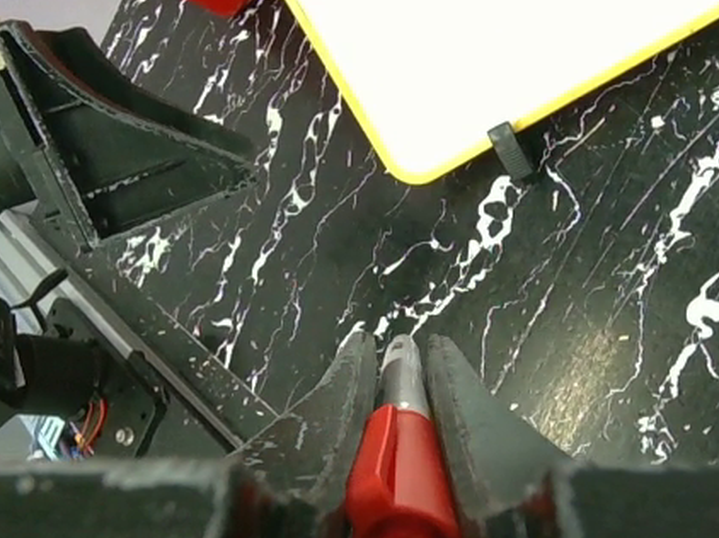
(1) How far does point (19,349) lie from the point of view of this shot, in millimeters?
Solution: 515mm
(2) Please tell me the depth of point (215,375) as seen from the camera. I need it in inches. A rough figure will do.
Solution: 19in
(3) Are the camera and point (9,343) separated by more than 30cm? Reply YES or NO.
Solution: YES
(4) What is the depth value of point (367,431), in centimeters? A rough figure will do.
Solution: 9cm
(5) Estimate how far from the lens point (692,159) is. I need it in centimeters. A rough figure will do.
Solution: 31cm
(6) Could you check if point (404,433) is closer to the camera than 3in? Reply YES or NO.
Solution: NO
